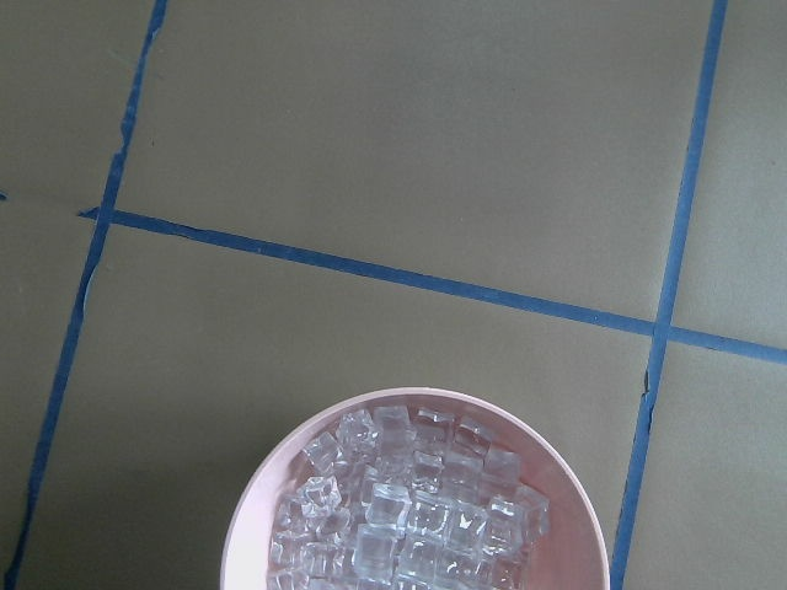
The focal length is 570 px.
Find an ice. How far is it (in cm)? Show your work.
Location: (389, 507)
Endpoints: (383, 526), (395, 485)
Span in pixels = sqrt((395 - 383)^2 + (526 - 485)^2) = 43 px
Physical span ≈ 2.5 cm
Distance from the camera = focal length * physical span / span in pixels = 570 * 2.5 / 43 = 33.1 cm
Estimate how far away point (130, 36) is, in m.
0.420
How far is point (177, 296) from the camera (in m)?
0.406
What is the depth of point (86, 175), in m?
0.413
